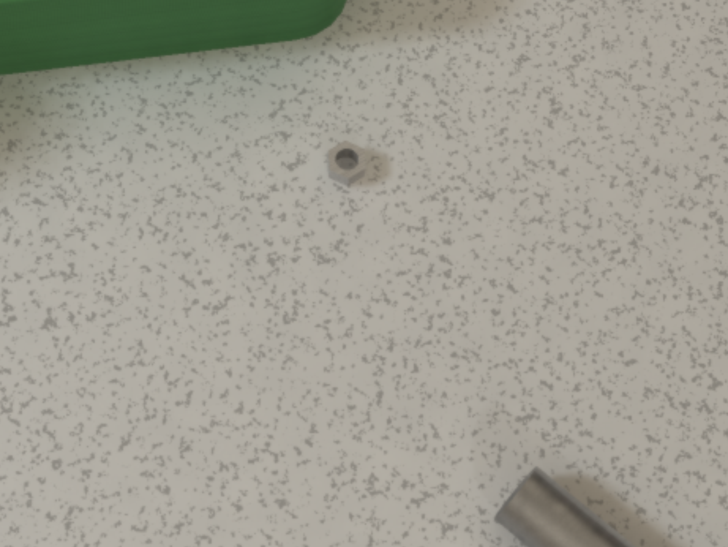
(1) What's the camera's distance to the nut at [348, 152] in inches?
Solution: 20.3 inches.
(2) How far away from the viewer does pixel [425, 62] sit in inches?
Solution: 21.3 inches.
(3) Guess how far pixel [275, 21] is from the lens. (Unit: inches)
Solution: 20.5 inches.
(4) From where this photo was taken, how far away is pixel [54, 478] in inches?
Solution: 18.2 inches.
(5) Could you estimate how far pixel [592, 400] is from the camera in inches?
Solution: 19.4 inches.
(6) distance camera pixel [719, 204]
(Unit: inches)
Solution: 20.8 inches.
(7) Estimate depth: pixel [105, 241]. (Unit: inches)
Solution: 19.6 inches.
